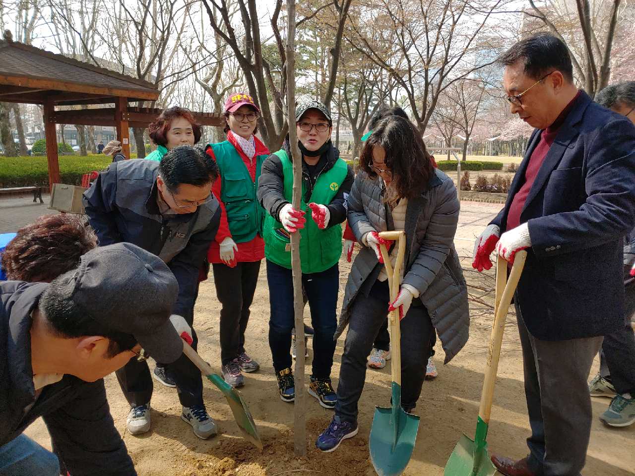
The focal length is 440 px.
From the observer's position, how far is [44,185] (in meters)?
14.7

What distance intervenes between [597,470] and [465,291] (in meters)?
1.10

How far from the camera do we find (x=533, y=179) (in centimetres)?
185

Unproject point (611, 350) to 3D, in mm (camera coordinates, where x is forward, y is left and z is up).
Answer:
(2531, -1678, -644)

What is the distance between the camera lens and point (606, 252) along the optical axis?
168cm

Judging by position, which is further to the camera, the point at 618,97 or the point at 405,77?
the point at 405,77

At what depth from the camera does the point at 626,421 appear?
99.2 inches

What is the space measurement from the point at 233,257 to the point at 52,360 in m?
1.45

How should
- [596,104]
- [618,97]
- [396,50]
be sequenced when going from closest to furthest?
1. [596,104]
2. [618,97]
3. [396,50]

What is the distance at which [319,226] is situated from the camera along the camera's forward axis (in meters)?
2.35

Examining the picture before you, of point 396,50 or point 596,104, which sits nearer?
point 596,104

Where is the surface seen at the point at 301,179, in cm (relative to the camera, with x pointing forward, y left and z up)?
(206, 7, 27)

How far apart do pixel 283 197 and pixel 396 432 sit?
133 cm

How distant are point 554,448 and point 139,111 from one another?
8.09 metres

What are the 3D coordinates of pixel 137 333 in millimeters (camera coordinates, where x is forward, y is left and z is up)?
(1180, 480, -255)

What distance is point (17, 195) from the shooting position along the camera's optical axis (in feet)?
45.0

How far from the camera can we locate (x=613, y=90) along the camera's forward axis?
2.58 m

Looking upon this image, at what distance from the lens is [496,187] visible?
1412 cm

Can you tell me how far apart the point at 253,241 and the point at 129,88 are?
576 centimetres

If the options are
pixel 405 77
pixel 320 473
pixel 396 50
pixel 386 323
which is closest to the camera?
pixel 320 473

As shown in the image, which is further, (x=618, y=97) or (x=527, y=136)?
(x=527, y=136)

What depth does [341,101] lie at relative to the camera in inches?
738

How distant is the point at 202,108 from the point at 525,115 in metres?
28.4
